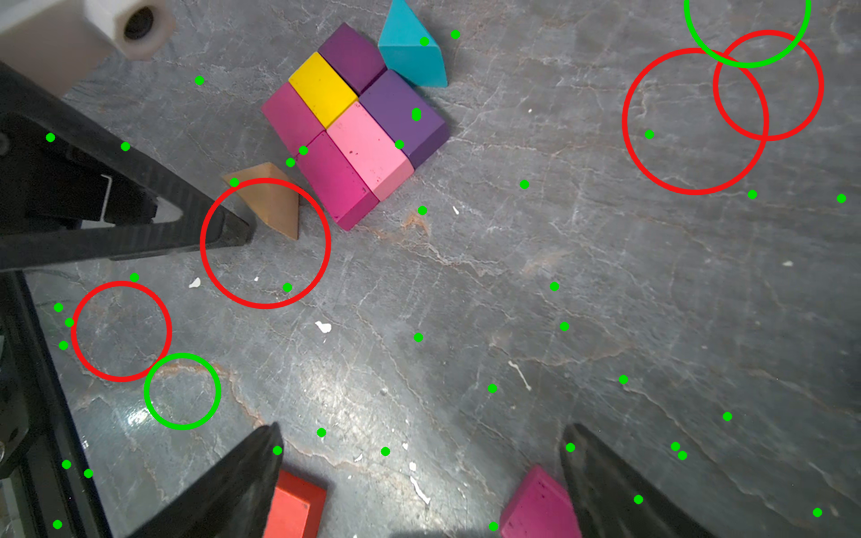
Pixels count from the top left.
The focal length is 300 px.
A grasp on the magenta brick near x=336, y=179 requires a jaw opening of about 0.028 m.
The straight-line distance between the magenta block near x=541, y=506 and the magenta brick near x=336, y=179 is 0.190 m.
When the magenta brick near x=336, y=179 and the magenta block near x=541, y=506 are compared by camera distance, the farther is the magenta brick.
